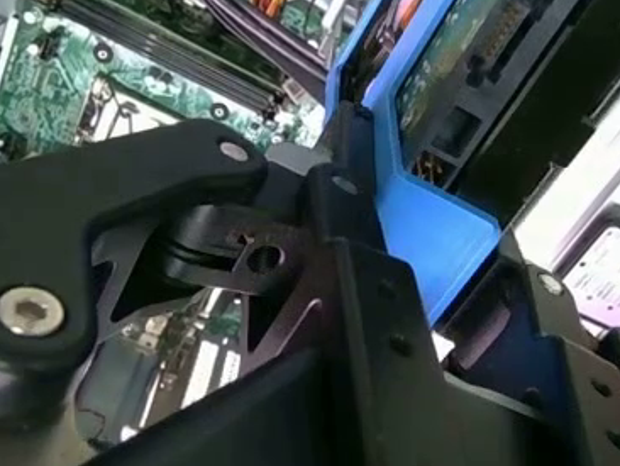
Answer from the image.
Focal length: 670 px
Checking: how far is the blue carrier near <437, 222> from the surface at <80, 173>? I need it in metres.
I'd say 0.065 metres.
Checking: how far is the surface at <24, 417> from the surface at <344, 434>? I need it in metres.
I'd say 0.032 metres.
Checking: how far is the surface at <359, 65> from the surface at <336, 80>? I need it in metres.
I'd say 0.012 metres.
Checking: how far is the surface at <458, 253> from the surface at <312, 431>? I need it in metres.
I'd say 0.062 metres.
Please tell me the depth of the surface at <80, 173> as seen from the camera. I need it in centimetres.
The surface at <80, 173> sits about 9.1 centimetres away.
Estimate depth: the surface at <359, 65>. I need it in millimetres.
Close to 206 millimetres.
